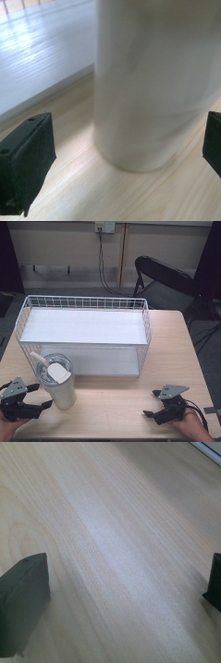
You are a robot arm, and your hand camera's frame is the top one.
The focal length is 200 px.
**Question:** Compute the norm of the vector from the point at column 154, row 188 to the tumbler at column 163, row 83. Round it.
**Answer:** The segment joining the point at column 154, row 188 and the tumbler at column 163, row 83 has a length of 10 centimeters.

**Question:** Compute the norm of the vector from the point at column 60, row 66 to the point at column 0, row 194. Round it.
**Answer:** The segment joining the point at column 60, row 66 and the point at column 0, row 194 has a length of 18 centimeters.

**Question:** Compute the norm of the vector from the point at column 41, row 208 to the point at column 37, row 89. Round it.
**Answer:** The segment joining the point at column 41, row 208 and the point at column 37, row 89 has a length of 11 centimeters.

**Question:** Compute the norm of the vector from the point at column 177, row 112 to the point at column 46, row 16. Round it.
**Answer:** The segment joining the point at column 177, row 112 and the point at column 46, row 16 has a length of 26 centimeters.

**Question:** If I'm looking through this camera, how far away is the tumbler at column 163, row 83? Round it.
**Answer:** The tumbler at column 163, row 83 has a depth from the camera of 9 centimeters.

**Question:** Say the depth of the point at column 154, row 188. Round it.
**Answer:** Relative to the camera, the point at column 154, row 188 sits at a depth of 16 centimeters.

